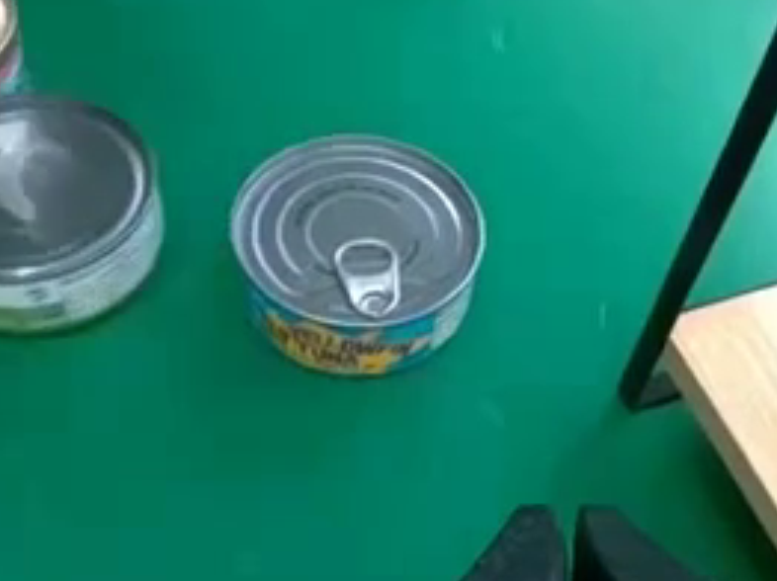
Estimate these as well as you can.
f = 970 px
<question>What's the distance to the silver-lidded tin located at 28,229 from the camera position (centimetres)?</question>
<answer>about 31.3 centimetres</answer>
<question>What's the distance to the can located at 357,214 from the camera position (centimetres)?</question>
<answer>about 33.5 centimetres</answer>
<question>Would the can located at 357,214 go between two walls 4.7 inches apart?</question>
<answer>yes</answer>
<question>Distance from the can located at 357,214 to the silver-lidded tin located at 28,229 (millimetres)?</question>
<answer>about 107 millimetres</answer>
